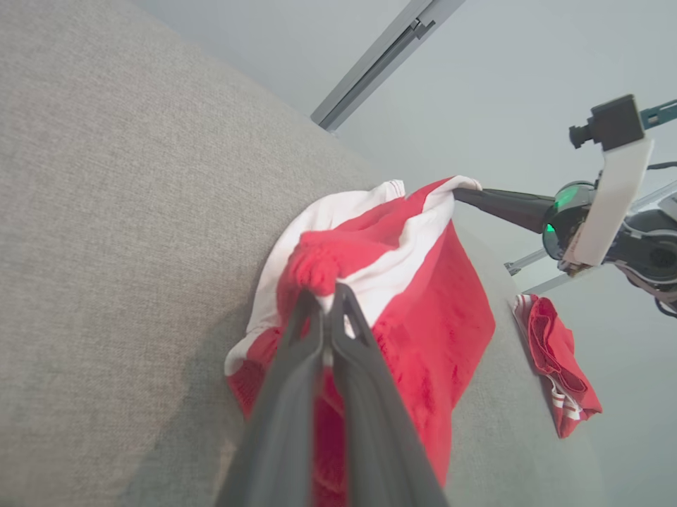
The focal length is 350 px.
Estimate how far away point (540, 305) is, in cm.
47.8
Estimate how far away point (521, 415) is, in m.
0.346
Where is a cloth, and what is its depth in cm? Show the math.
Pixel: (551, 340)
Opposite edges: (534, 295), (580, 422)
Size in the image = √((580 - 534)² + (422 - 295)²) = 135 px
True size ≈ 16.8 cm
Distance from the camera = focal length × true size / size in the image = 350 × 16.8 / 135 = 43.6 cm
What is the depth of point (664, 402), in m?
0.999
